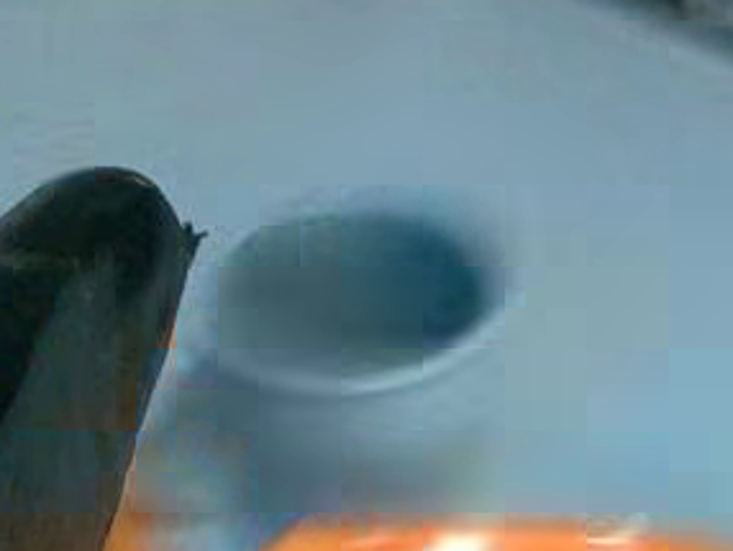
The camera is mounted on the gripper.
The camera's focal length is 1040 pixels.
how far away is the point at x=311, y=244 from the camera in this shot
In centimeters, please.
I'd estimate 32.2 centimeters.
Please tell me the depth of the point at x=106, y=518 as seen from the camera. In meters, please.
That's 0.089 meters.
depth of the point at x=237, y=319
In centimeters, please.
Roughly 28.1 centimeters.
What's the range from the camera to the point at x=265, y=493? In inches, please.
It's about 11.5 inches away.
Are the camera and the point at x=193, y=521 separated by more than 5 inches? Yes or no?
Yes
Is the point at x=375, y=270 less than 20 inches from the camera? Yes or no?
Yes
